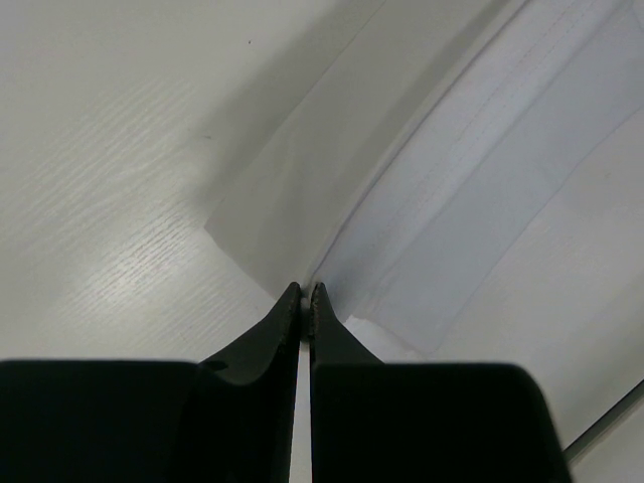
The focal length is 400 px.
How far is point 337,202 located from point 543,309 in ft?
0.68

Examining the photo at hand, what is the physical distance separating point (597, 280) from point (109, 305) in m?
0.39

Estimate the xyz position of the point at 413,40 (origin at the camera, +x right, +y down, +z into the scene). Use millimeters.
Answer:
(60, -135, 258)

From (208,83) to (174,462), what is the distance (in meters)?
0.25

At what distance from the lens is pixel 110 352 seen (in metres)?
0.27

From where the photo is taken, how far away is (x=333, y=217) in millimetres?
271

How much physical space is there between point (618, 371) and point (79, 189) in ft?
1.54

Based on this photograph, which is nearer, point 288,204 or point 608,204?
point 288,204

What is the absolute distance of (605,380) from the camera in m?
0.36

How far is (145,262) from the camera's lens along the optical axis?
259 mm

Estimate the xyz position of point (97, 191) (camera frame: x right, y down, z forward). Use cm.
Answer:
(-14.0, -3.3, 24.5)

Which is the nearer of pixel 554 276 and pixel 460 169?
pixel 460 169

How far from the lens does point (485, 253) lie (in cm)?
30.6

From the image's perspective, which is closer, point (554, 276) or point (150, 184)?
point (150, 184)

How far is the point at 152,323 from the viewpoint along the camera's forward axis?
0.27m

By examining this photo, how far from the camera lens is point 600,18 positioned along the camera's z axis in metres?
0.28

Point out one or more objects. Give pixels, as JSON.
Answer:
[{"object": "clothing", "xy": [331, 231]}]

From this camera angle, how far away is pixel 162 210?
255 millimetres
